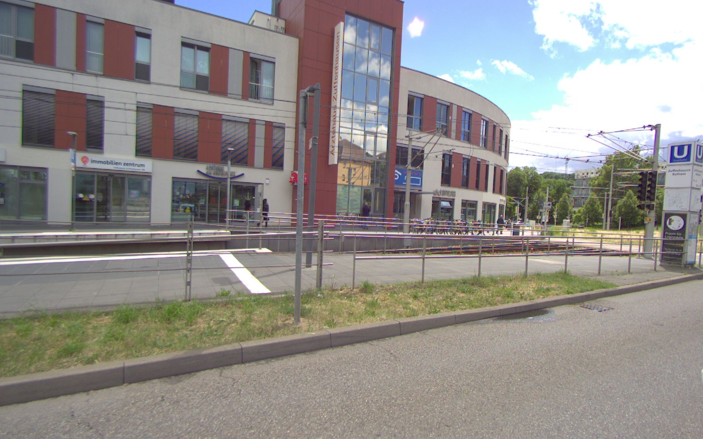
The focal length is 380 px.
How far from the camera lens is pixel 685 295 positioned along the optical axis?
7634mm

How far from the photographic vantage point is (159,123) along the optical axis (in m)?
21.7

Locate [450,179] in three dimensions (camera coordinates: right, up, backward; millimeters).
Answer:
(8759, 3393, -33071)

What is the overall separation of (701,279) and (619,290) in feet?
13.1

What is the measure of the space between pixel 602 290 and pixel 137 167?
73.1 ft

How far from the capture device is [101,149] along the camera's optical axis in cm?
2056

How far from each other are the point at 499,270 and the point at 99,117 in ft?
71.8

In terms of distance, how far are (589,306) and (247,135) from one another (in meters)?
21.5

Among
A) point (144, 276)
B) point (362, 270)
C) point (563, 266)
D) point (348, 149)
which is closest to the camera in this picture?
point (144, 276)

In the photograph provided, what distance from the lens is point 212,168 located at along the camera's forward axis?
23.1m

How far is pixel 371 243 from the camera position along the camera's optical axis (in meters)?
20.8

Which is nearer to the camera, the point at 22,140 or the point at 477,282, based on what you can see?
the point at 477,282

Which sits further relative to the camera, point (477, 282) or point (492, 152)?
point (492, 152)

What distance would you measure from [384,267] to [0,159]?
2120 cm

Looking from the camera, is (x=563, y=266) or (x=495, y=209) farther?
(x=495, y=209)

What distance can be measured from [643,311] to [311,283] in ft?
18.0

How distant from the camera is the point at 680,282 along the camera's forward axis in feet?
30.3

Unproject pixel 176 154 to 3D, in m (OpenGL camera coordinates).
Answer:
(-10.31, 3.68, -22.32)

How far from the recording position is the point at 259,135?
24.3 metres

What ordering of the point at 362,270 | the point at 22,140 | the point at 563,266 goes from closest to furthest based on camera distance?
1. the point at 362,270
2. the point at 563,266
3. the point at 22,140

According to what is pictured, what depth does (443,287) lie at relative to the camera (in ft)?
22.3

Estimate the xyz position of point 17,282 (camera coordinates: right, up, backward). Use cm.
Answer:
(-524, -95, -595)

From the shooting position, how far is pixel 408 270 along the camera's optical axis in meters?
7.90
